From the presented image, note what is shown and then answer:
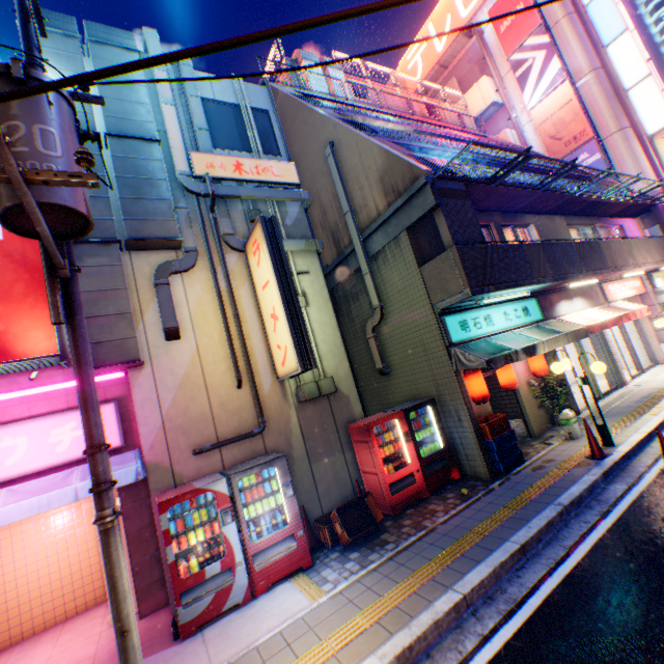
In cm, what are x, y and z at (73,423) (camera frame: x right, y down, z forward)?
(-486, 173, 624)

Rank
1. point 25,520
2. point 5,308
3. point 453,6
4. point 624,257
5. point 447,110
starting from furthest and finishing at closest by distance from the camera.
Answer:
point 453,6, point 447,110, point 624,257, point 25,520, point 5,308

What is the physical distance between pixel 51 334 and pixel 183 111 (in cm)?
653

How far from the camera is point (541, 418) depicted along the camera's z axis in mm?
10344

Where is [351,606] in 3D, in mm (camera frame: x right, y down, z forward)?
(278, 3971, 4805)

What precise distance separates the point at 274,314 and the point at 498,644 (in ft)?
19.9

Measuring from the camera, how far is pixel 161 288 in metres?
7.09

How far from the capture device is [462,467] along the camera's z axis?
8477 mm

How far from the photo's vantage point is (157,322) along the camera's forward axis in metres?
7.01

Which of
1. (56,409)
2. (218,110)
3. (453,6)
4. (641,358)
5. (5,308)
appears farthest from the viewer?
(453,6)

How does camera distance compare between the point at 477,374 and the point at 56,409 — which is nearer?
the point at 56,409

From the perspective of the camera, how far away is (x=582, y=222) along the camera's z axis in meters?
14.8

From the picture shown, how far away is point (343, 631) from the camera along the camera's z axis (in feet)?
14.3

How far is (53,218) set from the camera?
11.8ft

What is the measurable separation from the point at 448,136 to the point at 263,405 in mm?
16838

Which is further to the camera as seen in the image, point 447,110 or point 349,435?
point 447,110

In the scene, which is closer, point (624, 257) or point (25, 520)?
point (25, 520)

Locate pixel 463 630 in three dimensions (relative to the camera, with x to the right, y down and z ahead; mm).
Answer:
(1617, 3674, 4090)

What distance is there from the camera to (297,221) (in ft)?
31.0

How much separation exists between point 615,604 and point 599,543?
129 cm

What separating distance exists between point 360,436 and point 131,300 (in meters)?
5.88

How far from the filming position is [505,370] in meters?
9.13

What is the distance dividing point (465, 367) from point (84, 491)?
26.3ft
